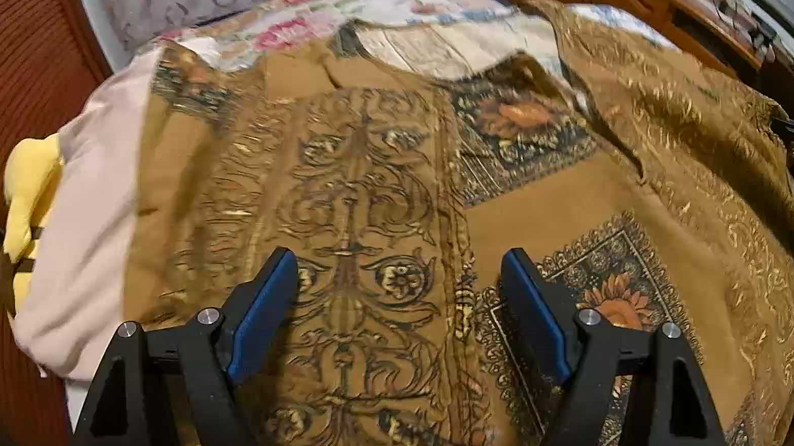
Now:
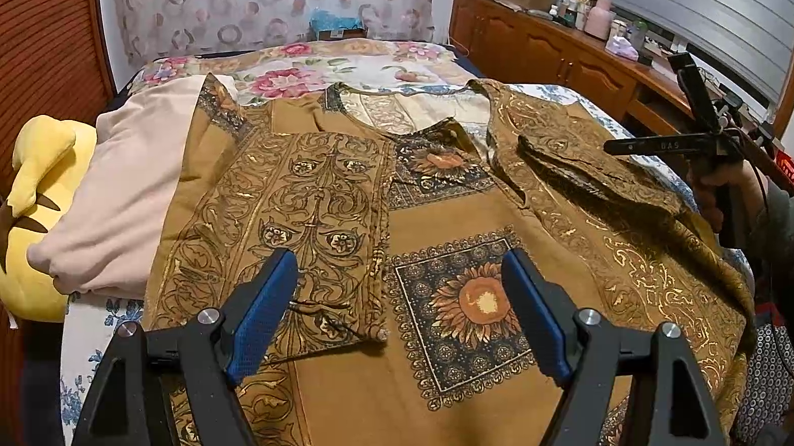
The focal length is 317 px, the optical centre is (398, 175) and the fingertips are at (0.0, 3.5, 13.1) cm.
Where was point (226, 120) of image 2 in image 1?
[197, 100]
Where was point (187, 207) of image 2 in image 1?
[145, 268]
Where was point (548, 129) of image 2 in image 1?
[635, 60]
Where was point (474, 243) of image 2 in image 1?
[590, 245]
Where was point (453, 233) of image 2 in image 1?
[561, 234]
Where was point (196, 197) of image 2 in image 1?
[155, 247]
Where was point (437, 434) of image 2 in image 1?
out of view
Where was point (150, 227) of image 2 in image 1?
[110, 299]
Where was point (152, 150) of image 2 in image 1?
[109, 167]
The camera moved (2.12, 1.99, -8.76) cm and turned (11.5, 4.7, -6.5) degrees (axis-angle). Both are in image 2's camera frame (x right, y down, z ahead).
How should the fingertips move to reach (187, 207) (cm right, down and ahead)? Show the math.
Same point in image 1: (145, 268)
Lens distortion: too large to triangulate
Depth by eye ≈ 16.2 cm
Right of the camera ≈ -13.0 cm
Down from the camera ≈ 2.0 cm
From the fingertips = (right, down, depth) - fingertips = (-13.0, 2.0, 16.2) - (0.0, 3.5, 13.1) = (-13.0, -1.5, 3.1) cm
Between the fingers? no
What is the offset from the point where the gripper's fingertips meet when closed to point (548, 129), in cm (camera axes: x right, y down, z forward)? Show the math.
Same point in image 1: (635, 60)
Lens distortion: too large to triangulate
Depth by eye ≈ 30.5 cm
Right of the camera ≈ 15.9 cm
Down from the camera ≈ -4.9 cm
From the fingertips = (right, down, depth) - fingertips = (15.9, -4.9, 30.5) - (0.0, 3.5, 13.1) = (15.9, -8.4, 17.4) cm
Between the fingers? no
